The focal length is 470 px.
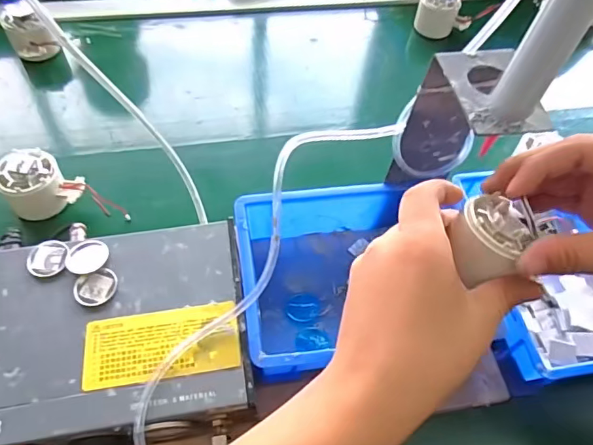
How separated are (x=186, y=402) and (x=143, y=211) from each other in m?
0.236

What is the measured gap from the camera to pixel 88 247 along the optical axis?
377 mm

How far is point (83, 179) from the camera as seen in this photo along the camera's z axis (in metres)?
0.474

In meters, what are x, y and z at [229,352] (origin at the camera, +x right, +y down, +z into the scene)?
(-0.048, 0.093, 0.338)

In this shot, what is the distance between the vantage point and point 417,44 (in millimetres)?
708

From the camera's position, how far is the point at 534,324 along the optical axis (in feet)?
1.425

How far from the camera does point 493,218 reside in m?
0.305

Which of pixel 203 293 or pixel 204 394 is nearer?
pixel 204 394

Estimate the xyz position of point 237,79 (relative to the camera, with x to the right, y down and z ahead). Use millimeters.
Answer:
(-77, -186, 614)

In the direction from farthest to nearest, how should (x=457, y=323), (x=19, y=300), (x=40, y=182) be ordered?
(x=40, y=182) > (x=19, y=300) > (x=457, y=323)

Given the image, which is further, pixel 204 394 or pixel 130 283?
pixel 130 283

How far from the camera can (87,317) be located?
1.152 feet

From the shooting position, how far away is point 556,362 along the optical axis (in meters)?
0.390

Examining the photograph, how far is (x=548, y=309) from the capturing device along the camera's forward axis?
0.442 meters

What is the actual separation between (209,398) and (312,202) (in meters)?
0.190

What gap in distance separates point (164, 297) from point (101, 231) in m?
0.147

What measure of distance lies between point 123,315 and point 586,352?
37.4 cm

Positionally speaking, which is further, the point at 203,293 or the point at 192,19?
the point at 192,19

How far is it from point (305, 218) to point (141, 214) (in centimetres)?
17.9

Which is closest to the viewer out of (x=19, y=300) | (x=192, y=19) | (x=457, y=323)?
(x=457, y=323)

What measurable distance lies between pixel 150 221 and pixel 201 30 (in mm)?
311

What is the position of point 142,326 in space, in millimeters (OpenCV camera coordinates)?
(-113, 76, 348)

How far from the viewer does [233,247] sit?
0.387m
